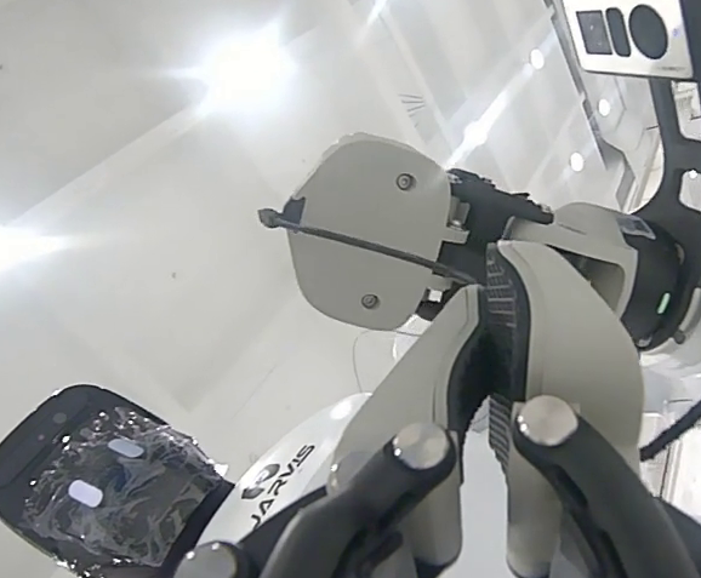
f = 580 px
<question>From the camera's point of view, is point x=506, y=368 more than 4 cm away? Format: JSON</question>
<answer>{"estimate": true}</answer>
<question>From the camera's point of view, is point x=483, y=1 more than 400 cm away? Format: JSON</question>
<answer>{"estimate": true}</answer>
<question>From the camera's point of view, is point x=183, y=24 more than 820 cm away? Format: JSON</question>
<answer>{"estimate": false}</answer>
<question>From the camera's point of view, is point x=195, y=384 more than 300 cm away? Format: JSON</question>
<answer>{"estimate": true}</answer>
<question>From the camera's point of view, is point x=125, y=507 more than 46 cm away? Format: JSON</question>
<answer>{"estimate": true}</answer>
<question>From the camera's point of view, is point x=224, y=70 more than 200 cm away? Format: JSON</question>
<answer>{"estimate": true}</answer>
